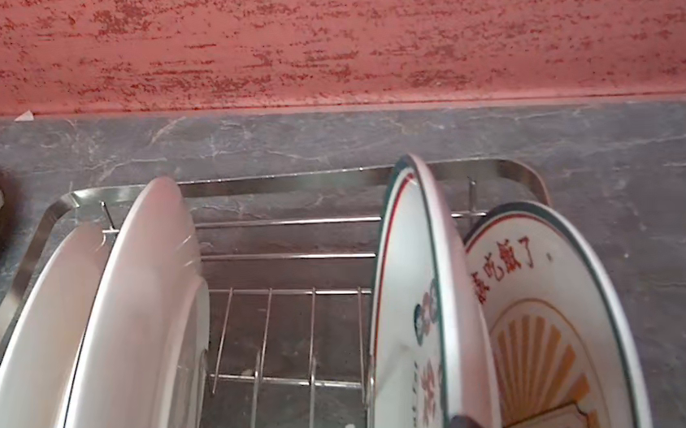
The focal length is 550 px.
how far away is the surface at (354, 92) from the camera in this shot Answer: 570 mm
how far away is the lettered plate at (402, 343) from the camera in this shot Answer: 265 mm
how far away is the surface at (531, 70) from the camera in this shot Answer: 532 mm
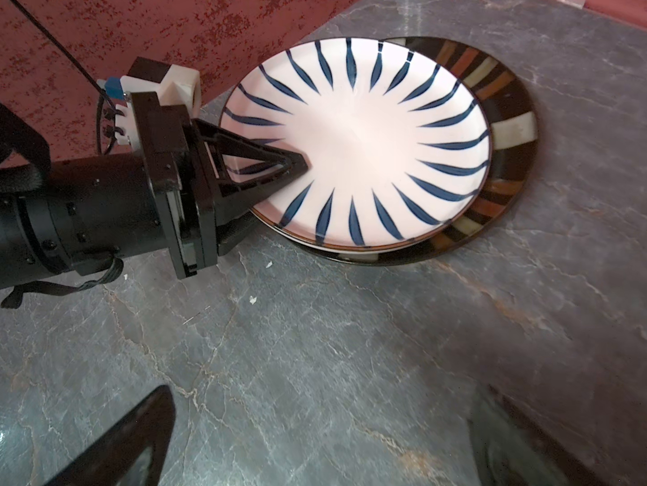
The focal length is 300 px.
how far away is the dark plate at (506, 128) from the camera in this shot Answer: 225 mm
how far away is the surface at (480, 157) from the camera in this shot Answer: 215 mm
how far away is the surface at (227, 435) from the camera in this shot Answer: 201 mm
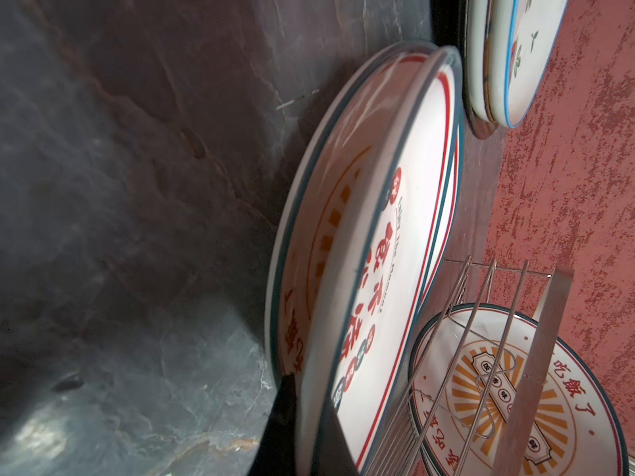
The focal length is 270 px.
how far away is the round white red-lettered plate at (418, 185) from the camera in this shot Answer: 179 mm
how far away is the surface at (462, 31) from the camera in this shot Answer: 158 mm
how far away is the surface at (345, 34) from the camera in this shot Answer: 117 mm
